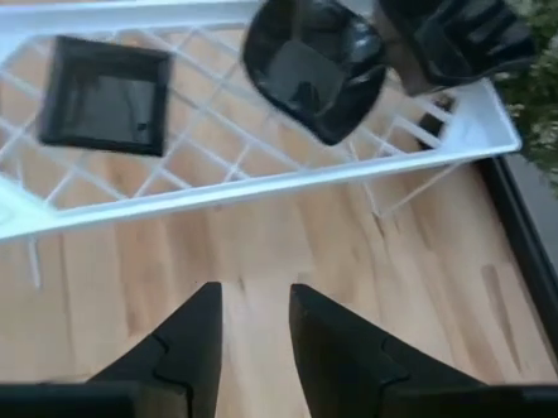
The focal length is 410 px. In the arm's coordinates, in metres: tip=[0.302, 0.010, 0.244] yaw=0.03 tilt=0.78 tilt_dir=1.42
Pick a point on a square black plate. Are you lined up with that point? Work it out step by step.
Square black plate: pixel (104, 114)
Spot straight below the gripper: (180, 369)
Error right in the image ~ -0.058 m
Error up in the image ~ 0.108 m
Image right, in the arm's axes = (cos(yaw), sin(yaw)) = (cos(0.03), sin(0.03)) = (1.000, 0.030)
Image up, in the arm's axes = (-sin(yaw), cos(yaw)) = (-0.030, 1.000)
Move = error right * image right + error up * image up = -0.058 * (1.000, 0.030) + 0.108 * (-0.030, 1.000) = (-0.061, 0.106) m
Goal = tip + move = (0.302, 0.010) + (-0.061, 0.106) = (0.241, 0.116) m
Length of the move = sqrt((-0.061)**2 + 0.106**2) = 0.122 m
Lined up (within 0.02 m)? 0.122 >= 0.02, so no
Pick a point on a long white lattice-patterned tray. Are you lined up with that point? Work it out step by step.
Long white lattice-patterned tray: pixel (17, 188)
Spot straight below the gripper: (180, 369)
Error right in the image ~ -0.099 m
Error up in the image ~ 0.074 m
Image right, in the arm's axes = (cos(yaw), sin(yaw)) = (cos(0.03), sin(0.03)) = (1.000, 0.030)
Image up, in the arm's axes = (-sin(yaw), cos(yaw)) = (-0.030, 1.000)
Move = error right * image right + error up * image up = -0.099 * (1.000, 0.030) + 0.074 * (-0.030, 1.000) = (-0.101, 0.071) m
Goal = tip + move = (0.302, 0.010) + (-0.101, 0.071) = (0.201, 0.081) m
Length of the move = sqrt((-0.101)**2 + 0.071**2) = 0.123 m
Lined up (within 0.02 m)? 0.123 >= 0.02, so no
